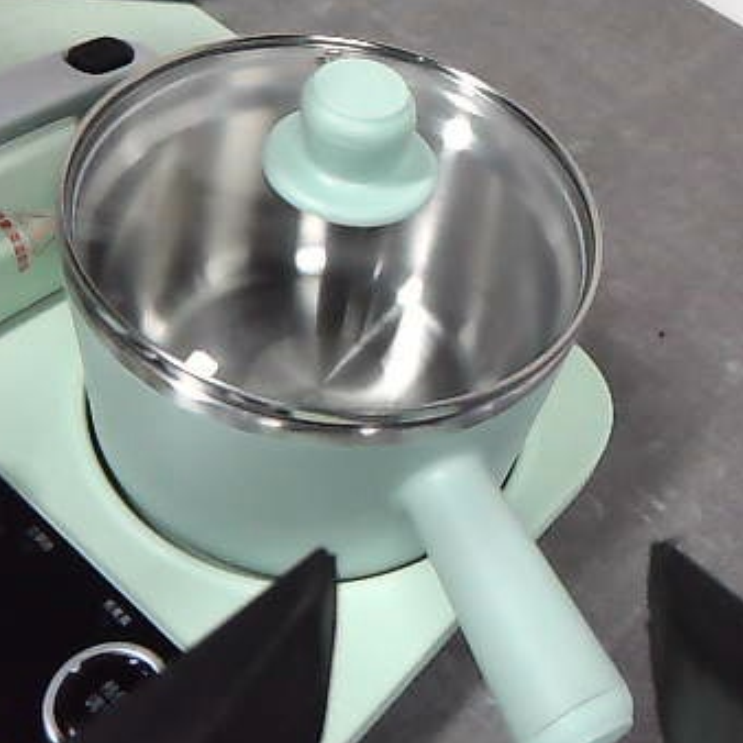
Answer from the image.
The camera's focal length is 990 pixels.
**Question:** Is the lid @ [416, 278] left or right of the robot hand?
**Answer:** Left

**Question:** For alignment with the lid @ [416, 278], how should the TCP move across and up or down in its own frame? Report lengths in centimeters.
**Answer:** Left 2.5 cm and down 2.8 cm

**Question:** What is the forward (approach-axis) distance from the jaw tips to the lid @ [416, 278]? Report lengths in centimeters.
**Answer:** 21.2 cm

